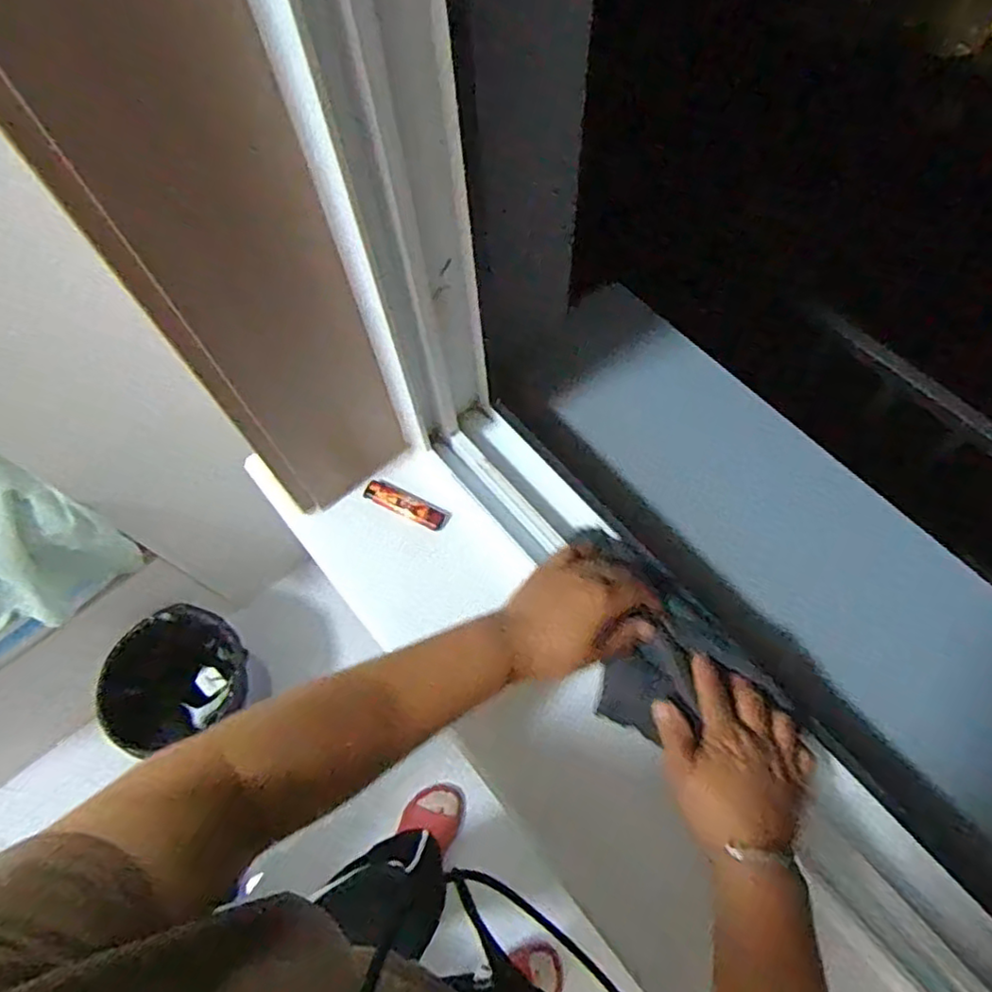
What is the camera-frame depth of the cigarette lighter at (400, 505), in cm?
61.8
